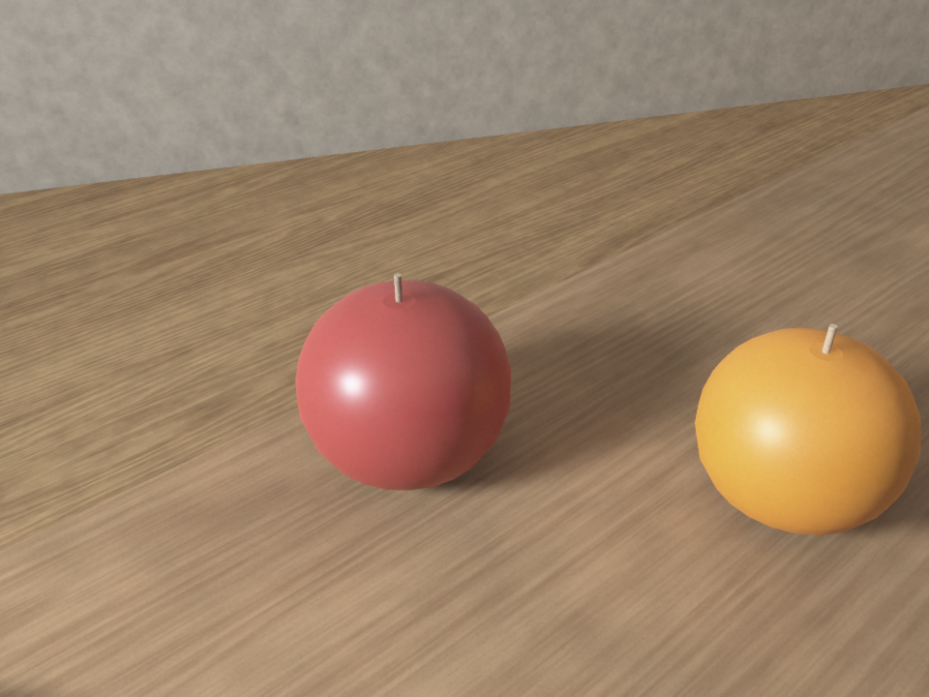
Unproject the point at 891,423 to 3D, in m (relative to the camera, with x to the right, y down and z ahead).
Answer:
(0.134, 0.024, 0.265)

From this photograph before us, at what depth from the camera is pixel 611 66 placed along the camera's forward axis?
2.796m

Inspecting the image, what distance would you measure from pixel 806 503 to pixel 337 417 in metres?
0.155

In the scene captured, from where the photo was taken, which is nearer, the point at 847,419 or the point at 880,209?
the point at 847,419

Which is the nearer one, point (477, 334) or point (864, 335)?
point (477, 334)

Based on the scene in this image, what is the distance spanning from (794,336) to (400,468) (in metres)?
0.142

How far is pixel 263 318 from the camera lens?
6.308ft

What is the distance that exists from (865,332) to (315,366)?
0.271 metres

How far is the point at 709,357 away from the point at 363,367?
184mm

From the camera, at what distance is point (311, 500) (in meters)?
0.319

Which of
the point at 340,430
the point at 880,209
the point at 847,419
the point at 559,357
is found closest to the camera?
the point at 847,419

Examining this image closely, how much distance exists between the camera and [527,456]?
33.8 cm

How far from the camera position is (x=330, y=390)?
0.284 metres

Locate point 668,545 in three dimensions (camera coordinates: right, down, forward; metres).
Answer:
(0.072, 0.070, 0.299)

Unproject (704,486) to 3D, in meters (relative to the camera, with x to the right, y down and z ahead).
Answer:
(0.092, 0.053, 0.323)

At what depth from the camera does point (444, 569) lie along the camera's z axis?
0.956ft

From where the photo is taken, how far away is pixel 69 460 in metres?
1.545

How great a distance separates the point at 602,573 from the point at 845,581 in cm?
8.2

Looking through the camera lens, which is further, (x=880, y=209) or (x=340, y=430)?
(x=880, y=209)

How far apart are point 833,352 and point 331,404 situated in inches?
6.59

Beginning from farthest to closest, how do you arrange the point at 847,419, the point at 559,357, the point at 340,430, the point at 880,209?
the point at 880,209
the point at 559,357
the point at 340,430
the point at 847,419

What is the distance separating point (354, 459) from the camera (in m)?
0.289

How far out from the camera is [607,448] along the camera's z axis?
0.341 m
